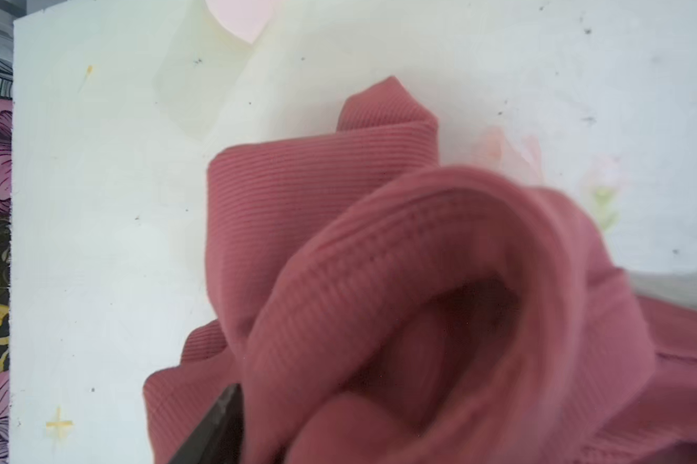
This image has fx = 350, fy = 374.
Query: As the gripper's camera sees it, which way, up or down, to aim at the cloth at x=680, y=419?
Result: Down.
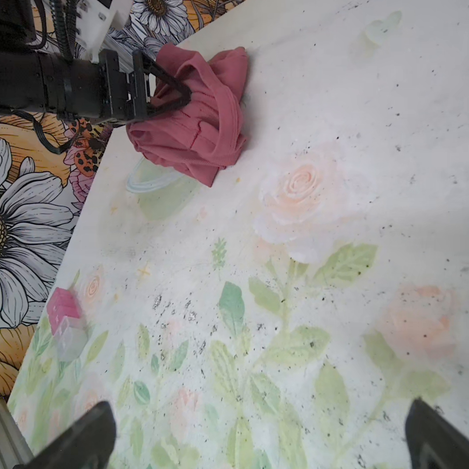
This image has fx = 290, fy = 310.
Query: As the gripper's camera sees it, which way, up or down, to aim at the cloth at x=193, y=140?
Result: Up.
